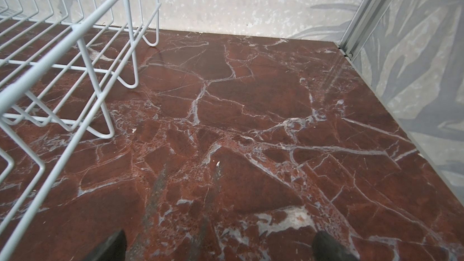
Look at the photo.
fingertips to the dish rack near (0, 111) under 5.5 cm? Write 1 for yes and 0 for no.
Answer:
0
